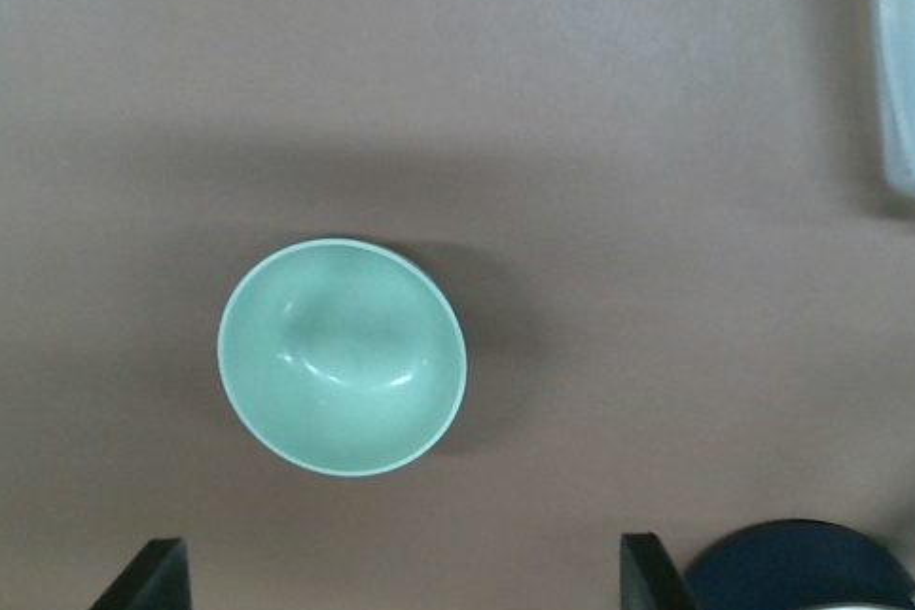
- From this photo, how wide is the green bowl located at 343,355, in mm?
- About 134 mm.
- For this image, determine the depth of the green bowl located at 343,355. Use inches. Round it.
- About 18 in.
